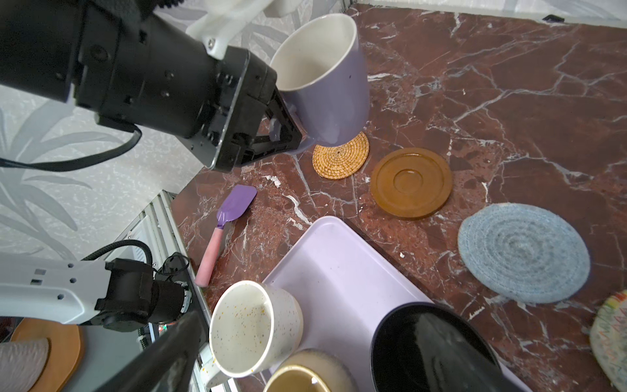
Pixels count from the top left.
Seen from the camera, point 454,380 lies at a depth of 73 mm.
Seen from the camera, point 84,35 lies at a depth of 90 mm.
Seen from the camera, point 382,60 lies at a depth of 462 mm.
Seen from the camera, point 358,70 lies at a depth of 189 mm.
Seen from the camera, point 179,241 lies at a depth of 500 mm.
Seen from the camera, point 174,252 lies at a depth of 491 mm.
